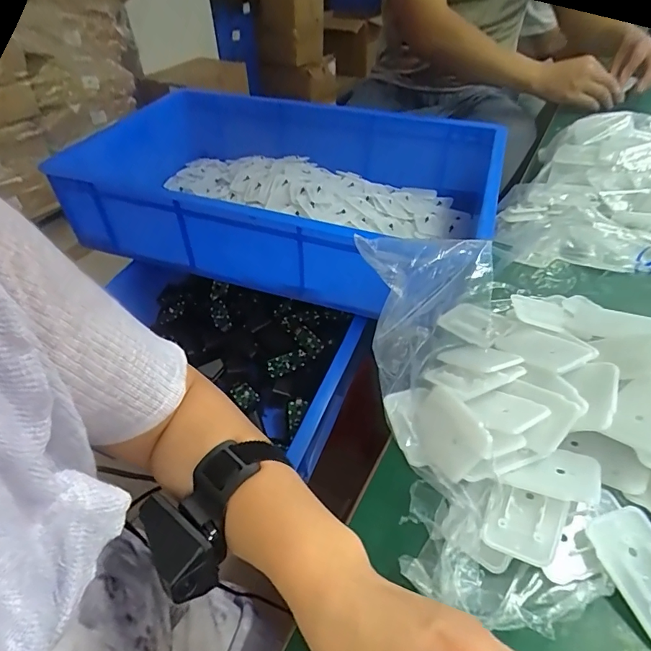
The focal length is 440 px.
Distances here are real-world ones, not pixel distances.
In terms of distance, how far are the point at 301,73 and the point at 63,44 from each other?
3.230 ft

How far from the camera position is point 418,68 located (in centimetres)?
79.1

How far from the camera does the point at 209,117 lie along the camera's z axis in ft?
2.805

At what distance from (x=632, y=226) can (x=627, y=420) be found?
0.273m

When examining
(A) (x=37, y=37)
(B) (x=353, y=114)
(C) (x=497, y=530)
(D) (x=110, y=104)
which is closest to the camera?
(C) (x=497, y=530)

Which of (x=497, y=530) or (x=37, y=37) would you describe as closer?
(x=497, y=530)

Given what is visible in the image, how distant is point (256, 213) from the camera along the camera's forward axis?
54.7 cm

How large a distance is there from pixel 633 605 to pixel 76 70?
1.820 metres

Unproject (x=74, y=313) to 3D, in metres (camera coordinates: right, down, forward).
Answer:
(-0.134, -0.006, 0.236)

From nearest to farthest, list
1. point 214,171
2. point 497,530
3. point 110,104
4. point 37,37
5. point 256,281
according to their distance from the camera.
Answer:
point 497,530 → point 256,281 → point 214,171 → point 37,37 → point 110,104

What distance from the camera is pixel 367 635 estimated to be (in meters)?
0.192

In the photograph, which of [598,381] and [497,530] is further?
[598,381]

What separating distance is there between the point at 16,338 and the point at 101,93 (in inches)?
66.37

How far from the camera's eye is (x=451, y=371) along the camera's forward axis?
1.186 feet

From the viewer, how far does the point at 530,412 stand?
0.303 m

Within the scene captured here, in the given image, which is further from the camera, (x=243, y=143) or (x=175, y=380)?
(x=243, y=143)

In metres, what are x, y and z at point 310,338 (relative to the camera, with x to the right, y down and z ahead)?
(-0.024, 0.021, 0.692)

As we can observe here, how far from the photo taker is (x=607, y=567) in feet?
0.845

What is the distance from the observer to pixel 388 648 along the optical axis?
7.39 inches

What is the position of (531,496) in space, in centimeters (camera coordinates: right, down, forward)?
(13.6, 11.3, 29.1)

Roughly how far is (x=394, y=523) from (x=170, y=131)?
2.683 feet

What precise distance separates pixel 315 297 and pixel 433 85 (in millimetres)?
493

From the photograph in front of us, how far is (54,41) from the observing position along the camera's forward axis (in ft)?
4.499
